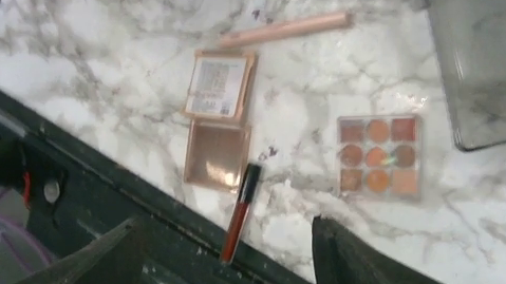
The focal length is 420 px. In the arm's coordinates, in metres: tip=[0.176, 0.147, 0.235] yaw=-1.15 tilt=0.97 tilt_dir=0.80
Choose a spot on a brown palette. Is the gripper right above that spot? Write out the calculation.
Brown palette: at (380, 148)
Spot straight below the gripper: (368, 194)
Error right in the picture ~ 0.010 m
Error up in the picture ~ 0.038 m
Picture right, in the arm's axes = (cos(yaw), sin(yaw)) = (cos(-1.15), sin(-1.15)) = (0.408, -0.913)
Picture up, in the arm's axes = (-sin(yaw), cos(yaw)) = (0.913, 0.408)
Move = error right * picture right + error up * picture up = 0.010 * (0.408, -0.913) + 0.038 * (0.913, 0.408) = (0.039, 0.006) m
Goal = tip + move = (0.176, 0.147) + (0.039, 0.006) = (0.215, 0.153) m
Length of the move = sqrt(0.039**2 + 0.006**2) = 0.039 m
Lined up (within 0.02 m)? 0.039 >= 0.02, so no
